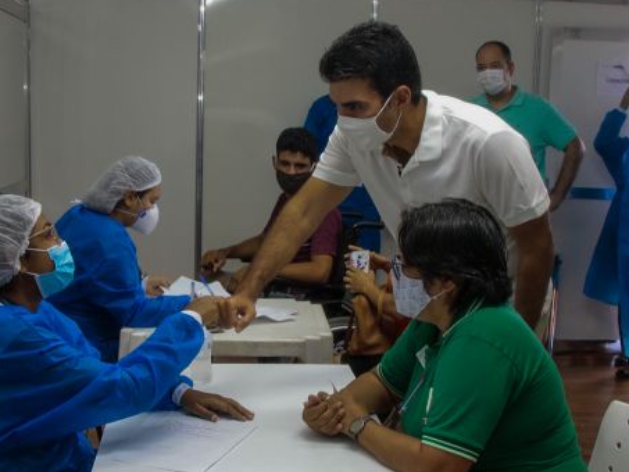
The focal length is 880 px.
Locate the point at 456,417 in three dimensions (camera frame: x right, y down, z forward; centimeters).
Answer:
(25, 32, 153)

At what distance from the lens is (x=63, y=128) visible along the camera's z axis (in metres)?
4.98

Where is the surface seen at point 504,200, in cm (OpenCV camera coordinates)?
(46, -8, 213)

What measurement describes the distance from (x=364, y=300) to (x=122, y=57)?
293 cm

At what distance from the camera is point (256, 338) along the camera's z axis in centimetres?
268

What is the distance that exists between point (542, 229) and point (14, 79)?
10.8ft

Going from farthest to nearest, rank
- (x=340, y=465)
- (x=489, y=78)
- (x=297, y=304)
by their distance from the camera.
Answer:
(x=489, y=78)
(x=297, y=304)
(x=340, y=465)

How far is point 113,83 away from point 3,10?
35.1 inches

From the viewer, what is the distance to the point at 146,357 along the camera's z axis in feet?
5.73

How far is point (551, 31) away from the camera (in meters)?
5.29

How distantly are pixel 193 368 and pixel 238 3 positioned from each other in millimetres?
3339

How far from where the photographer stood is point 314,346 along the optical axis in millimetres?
2666

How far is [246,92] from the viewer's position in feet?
16.6

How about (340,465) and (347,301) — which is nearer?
(340,465)

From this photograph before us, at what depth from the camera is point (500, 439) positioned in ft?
5.23

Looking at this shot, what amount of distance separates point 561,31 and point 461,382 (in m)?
4.17

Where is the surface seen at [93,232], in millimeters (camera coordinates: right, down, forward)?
(-704, -11, 2769)

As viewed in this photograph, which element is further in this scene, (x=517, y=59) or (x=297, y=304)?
(x=517, y=59)

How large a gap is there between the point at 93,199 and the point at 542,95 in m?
3.28

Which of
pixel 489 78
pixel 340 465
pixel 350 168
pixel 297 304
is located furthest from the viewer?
pixel 489 78

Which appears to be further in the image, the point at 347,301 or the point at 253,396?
the point at 347,301

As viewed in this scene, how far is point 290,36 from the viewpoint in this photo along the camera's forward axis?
505 cm

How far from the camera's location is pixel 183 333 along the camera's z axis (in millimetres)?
1856
